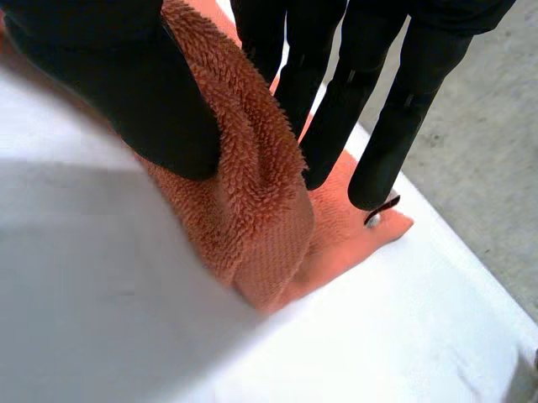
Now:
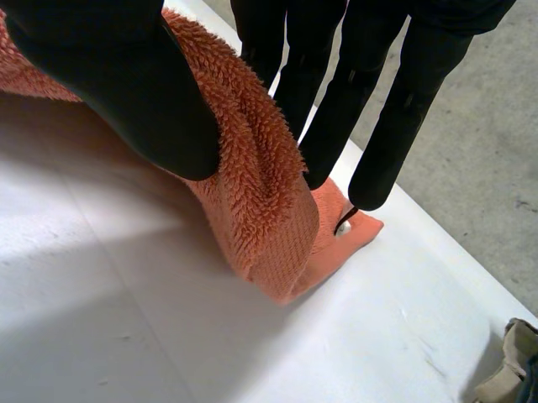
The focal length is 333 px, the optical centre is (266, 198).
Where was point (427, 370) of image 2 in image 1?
[458, 385]
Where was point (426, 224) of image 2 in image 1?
[448, 235]
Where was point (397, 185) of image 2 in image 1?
[415, 190]
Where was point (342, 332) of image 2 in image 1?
[369, 328]
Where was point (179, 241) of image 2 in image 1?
hidden
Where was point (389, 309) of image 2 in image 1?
[417, 312]
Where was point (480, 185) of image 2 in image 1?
[508, 201]
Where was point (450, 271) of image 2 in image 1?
[474, 285]
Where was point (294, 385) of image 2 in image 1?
[318, 380]
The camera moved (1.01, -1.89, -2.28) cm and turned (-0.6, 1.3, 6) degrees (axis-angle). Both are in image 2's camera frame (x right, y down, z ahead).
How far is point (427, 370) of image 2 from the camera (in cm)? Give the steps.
Match in image 1: (458, 385)
Lens distortion: small
Corrected for the turn = (458, 385) rotated by (0.6, -1.3, -6) degrees = (465, 358)
Parallax in x = 465 - 427 = 38 px
Pixels from centre = 465 - 266 = 199 px
Depth = (focal length * move right - pixels from centre * move ahead) / parallax = (333 * 1.01 - 199 * (-2.28)) / 38 = (336.33 - (-453.72)) / 38 = 790.05 / 38 = 20.8 cm
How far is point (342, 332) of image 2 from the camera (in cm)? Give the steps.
Match in image 1: (369, 328)
Lens distortion: small
Corrected for the turn = (369, 328) rotated by (0.6, -1.3, -6) degrees = (373, 312)
Parallax in x = 373 - 342 = 31 px
Pixels from centre = 373 - 266 = 107 px
Depth = (focal length * move right - pixels from centre * move ahead) / parallax = (333 * 1.01 - 107 * (-2.28)) / 31 = (336.33 - (-243.96)) / 31 = 580.29 / 31 = 18.7 cm
